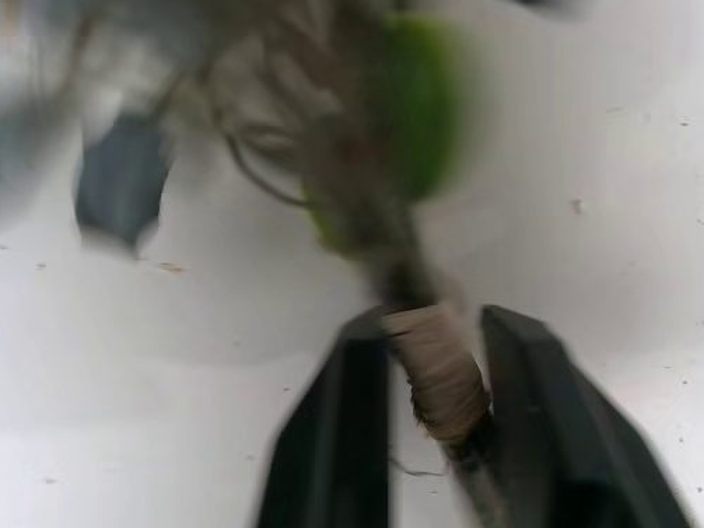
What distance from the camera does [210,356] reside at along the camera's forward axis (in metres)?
0.11

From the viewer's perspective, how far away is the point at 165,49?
0.284ft

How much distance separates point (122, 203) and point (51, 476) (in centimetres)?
6.5

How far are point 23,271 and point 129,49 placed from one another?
0.159ft

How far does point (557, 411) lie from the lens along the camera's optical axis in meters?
0.07

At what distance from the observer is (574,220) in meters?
0.11

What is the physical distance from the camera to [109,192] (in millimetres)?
91

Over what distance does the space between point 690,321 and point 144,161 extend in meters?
0.11

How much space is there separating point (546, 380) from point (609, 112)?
5.9 centimetres

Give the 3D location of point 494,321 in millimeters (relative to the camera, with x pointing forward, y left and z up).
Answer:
(89, -23, -9)

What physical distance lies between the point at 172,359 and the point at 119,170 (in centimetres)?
3.9

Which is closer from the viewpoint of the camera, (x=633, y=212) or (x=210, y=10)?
(x=210, y=10)

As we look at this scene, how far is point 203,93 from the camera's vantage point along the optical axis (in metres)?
0.09

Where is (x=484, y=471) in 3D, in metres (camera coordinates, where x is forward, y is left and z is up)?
(0.095, -0.023, -0.037)

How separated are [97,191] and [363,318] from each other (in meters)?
0.05

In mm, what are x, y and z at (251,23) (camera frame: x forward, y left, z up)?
(85, 15, 36)

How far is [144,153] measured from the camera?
0.09 meters

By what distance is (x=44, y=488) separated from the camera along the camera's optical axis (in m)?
0.12

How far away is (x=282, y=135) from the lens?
0.295 ft

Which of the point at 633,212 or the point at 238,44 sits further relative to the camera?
the point at 633,212

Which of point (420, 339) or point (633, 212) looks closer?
point (420, 339)
